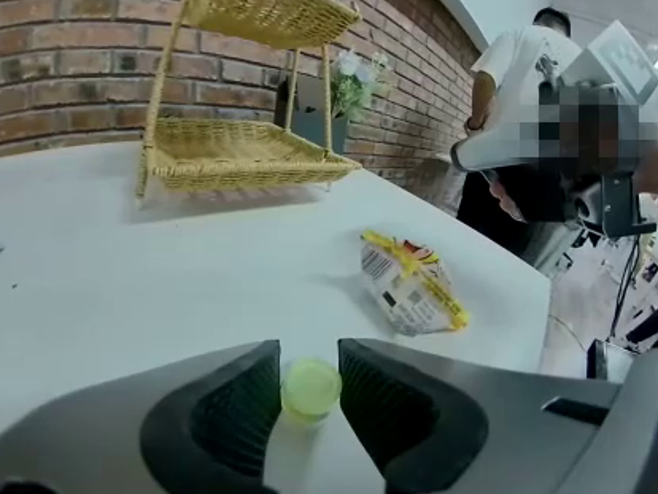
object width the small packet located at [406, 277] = 4.8 cm
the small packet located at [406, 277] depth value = 14.5 cm
